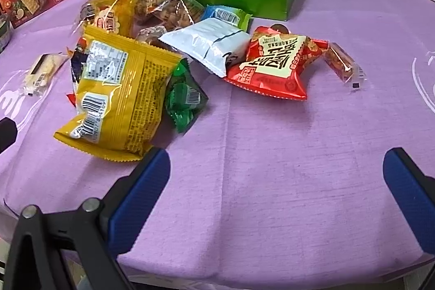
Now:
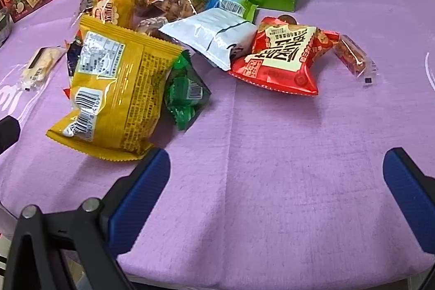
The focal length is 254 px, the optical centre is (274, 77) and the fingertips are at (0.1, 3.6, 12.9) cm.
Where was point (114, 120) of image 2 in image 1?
[118, 123]
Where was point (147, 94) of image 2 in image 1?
[149, 99]
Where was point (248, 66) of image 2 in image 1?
[243, 73]
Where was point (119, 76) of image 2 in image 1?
[123, 83]
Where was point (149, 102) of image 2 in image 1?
[151, 106]
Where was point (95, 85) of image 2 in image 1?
[101, 91]
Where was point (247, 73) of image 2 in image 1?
[241, 80]
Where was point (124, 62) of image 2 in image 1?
[128, 70]
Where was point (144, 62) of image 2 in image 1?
[146, 70]
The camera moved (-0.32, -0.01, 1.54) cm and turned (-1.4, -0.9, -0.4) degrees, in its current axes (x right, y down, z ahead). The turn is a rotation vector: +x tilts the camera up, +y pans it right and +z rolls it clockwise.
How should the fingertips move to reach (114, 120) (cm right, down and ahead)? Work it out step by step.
In image 1: (118, 123)
Lens distortion: noticeable, but triangulation still works here
Without the rotation = (118, 123) rotated by (1.4, 0.9, 0.4) degrees = (124, 115)
Shift in x = 124 - 114 = 10 px
Pixels from centre = 124 - 274 = -150 px
Depth = (focal length · move right - pixels from centre · move ahead) / shift = (254 · (-0.32) - (-150) · 1.54) / 10 = (-81.28 - (-231)) / 10 = 149.72 / 10 = 15.0 cm
Right of the camera ≈ -11.2 cm
Down from the camera ≈ 3.0 cm
From the fingertips = (right, down, depth) - fingertips = (-11.2, 3.0, 15.0) - (0.1, 3.6, 12.9) = (-11.3, -0.6, 2.1) cm
Is that point where the fingertips would close? no
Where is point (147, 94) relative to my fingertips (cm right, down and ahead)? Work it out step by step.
In image 1: (149, 99)
Lens distortion: too large to triangulate
Depth by eye ≈ 16.4 cm
Right of the camera ≈ -9.0 cm
Down from the camera ≈ 1.2 cm
From the fingertips = (right, down, depth) - fingertips = (-9.0, 1.2, 16.4) - (0.1, 3.6, 12.9) = (-9.1, -2.4, 3.5) cm
Is that point where the fingertips would close? no
